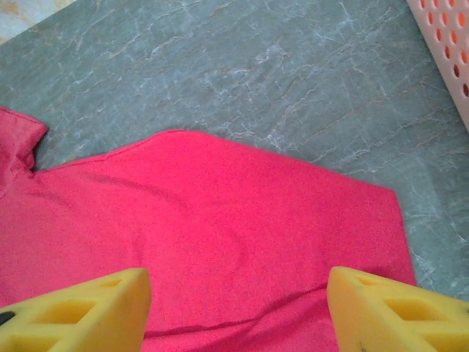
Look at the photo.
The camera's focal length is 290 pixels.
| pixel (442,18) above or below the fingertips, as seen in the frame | above |
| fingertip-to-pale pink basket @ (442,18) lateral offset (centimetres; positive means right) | 12.7 |
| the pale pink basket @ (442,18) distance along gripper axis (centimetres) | 13.2 |
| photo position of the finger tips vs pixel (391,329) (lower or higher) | higher |
